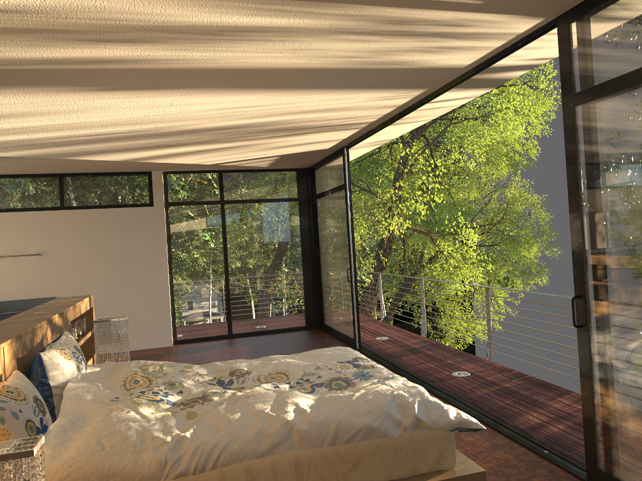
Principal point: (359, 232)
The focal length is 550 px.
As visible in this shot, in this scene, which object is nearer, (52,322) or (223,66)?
(223,66)

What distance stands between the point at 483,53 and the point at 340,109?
1.26m

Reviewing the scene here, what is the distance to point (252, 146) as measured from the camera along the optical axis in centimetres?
521

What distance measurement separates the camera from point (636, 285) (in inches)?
100

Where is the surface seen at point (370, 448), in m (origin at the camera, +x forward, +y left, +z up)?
(2.47, -0.05, -0.96)

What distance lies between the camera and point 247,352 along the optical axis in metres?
6.99

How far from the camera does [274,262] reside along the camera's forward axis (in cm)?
838

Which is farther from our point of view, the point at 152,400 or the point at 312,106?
the point at 312,106

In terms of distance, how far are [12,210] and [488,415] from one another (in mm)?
6605

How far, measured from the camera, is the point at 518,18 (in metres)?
2.81

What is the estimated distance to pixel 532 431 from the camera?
3.70 metres

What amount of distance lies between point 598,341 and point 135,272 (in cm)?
651

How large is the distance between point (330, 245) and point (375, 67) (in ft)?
15.4

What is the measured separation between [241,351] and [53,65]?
548 cm

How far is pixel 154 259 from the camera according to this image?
7757 millimetres

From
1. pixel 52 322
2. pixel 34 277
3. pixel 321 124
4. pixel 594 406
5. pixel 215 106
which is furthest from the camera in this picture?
pixel 34 277

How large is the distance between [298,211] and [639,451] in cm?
649

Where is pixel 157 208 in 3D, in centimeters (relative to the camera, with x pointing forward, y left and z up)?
(779, 284, 34)

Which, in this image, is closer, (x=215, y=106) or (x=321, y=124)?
(x=215, y=106)

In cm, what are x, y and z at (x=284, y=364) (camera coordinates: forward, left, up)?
(345, 47, -83)

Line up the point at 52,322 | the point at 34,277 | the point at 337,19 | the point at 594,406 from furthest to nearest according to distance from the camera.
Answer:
the point at 34,277
the point at 52,322
the point at 594,406
the point at 337,19

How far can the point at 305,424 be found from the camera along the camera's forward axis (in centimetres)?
246

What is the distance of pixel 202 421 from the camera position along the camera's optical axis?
2483mm
